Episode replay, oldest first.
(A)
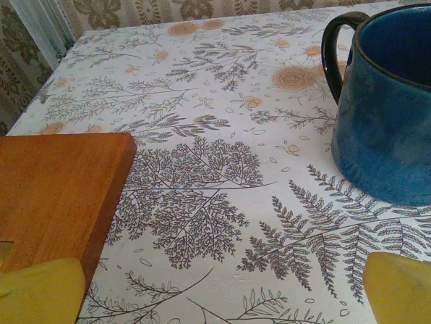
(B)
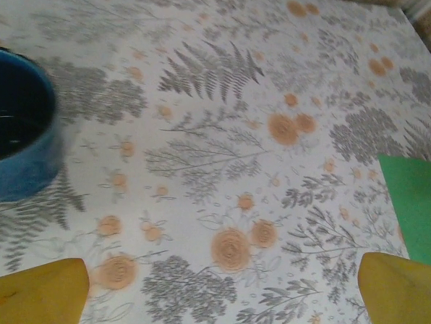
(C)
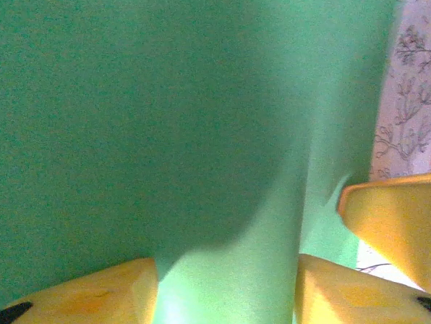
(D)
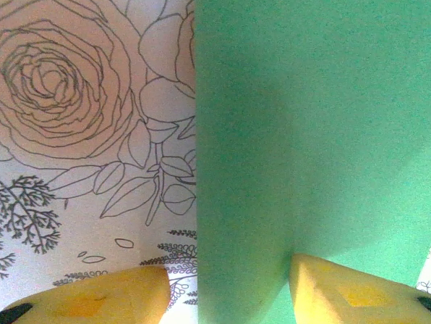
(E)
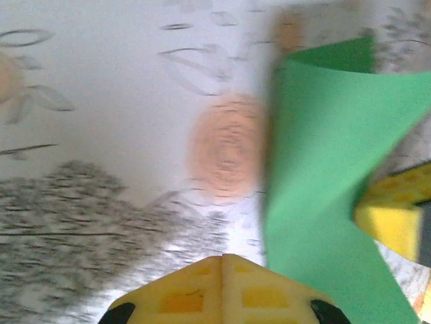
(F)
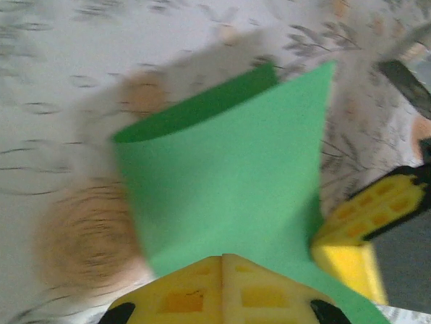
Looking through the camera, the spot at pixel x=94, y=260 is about 3.8 in away.
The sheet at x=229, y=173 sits 4.7 in from the camera.
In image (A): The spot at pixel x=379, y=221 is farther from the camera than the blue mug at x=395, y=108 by 1.6 in.
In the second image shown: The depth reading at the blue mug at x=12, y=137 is 9.6 in.
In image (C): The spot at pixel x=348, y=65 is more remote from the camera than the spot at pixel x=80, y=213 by 1.5 in.
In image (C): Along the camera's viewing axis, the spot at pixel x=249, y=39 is 3.7 in out.
